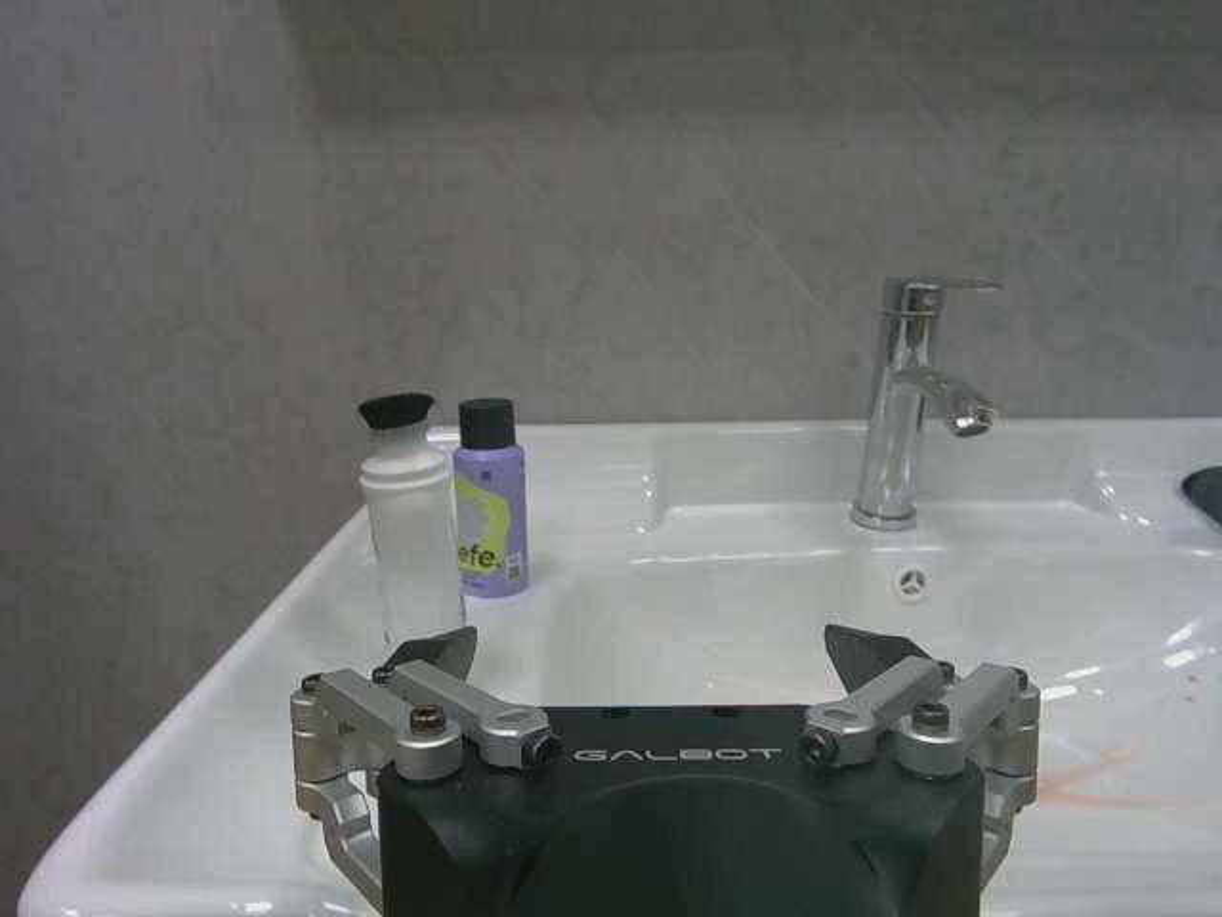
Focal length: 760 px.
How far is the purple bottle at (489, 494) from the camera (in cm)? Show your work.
Physical size: about 12.1 cm
Edges: (487, 398), (493, 596)
Size in pixels = sqrt((493 - 487)^2 + (596 - 398)^2) = 198 px
Depth = focal length * physical size / size in pixels = 760 * 12.1 / 198 = 46.4 cm
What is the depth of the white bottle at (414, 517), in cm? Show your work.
Physical size: about 3.8 cm
Edges: (370, 525), (455, 511)
Size in pixels = sqrt((455 - 370)^2 + (525 - 511)^2) = 86 px
Depth = focal length * physical size / size in pixels = 760 * 3.8 / 86 = 33.6 cm
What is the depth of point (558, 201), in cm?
59.0
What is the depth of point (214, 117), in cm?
57.0
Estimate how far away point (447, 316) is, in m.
0.614
